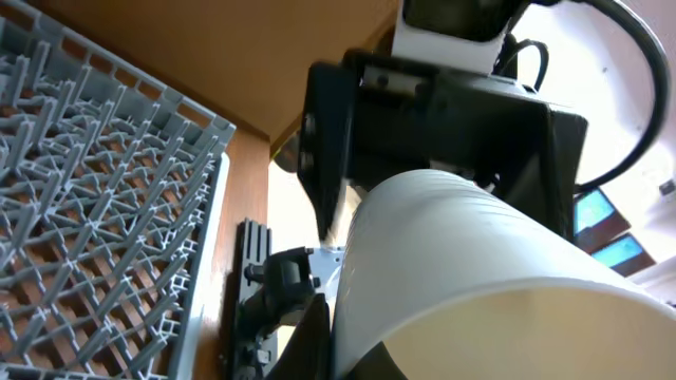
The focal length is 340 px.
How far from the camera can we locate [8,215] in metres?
0.40

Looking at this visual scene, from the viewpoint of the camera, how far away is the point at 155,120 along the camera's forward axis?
64.1 centimetres

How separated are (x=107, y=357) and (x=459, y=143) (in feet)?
1.45

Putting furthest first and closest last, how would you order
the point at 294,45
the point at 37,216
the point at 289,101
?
1. the point at 289,101
2. the point at 294,45
3. the point at 37,216

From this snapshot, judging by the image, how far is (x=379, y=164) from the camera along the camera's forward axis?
19.4 centimetres

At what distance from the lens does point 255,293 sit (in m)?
0.51

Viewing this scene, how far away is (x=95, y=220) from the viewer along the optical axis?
45.0cm

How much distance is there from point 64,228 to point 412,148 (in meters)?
0.46

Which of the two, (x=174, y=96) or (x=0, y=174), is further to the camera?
(x=174, y=96)

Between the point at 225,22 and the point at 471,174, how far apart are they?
27.58 inches

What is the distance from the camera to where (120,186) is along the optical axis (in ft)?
1.71

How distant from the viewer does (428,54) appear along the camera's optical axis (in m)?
0.17

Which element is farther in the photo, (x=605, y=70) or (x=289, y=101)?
(x=605, y=70)

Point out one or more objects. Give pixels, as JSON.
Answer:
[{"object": "white cup", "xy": [464, 253]}]

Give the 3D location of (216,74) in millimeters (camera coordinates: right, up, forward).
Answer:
(-287, 270, 795)

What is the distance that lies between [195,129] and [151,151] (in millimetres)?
99

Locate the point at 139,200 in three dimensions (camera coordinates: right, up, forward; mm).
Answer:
(-312, -15, 533)

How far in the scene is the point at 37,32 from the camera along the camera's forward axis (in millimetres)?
530
